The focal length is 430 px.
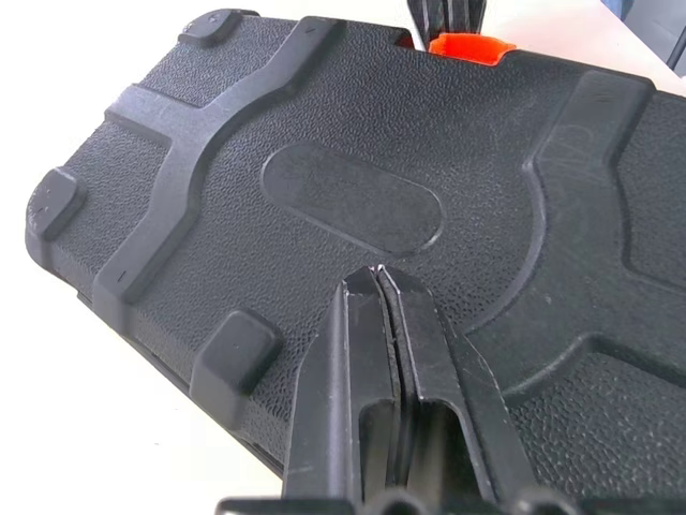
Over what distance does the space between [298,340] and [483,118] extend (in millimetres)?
88

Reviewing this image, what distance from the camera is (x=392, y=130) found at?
13.9 centimetres

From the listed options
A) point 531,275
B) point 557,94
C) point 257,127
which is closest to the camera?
point 531,275

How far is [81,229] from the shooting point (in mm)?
158

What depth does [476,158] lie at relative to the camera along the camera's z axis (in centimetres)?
12.6

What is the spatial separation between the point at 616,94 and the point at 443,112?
50 millimetres

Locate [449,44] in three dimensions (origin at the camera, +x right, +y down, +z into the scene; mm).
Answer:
(40, -80, 157)

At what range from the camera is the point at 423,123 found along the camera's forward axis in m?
0.137

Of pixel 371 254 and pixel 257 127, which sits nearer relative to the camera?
pixel 371 254

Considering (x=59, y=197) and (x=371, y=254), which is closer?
(x=371, y=254)

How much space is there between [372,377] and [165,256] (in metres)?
0.103

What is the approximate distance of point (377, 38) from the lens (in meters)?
0.161

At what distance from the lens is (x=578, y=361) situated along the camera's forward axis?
0.093 m

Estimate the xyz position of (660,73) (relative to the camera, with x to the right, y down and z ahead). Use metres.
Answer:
(0.135, -0.078, 0.179)

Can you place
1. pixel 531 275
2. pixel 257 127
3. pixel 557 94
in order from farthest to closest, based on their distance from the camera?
pixel 257 127, pixel 557 94, pixel 531 275

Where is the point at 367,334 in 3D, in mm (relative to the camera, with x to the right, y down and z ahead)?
(4, 12, 67)

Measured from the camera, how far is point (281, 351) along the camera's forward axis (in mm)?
114

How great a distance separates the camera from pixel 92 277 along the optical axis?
14.9 cm

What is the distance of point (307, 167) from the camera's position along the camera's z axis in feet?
0.460

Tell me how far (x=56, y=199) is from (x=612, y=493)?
0.196m

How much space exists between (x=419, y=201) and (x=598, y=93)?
0.063 metres

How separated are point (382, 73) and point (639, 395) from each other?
0.408ft
